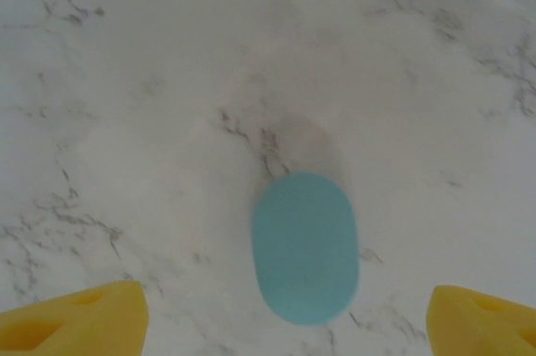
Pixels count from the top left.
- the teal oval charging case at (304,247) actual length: 5.9cm.
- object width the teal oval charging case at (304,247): 4.0cm.
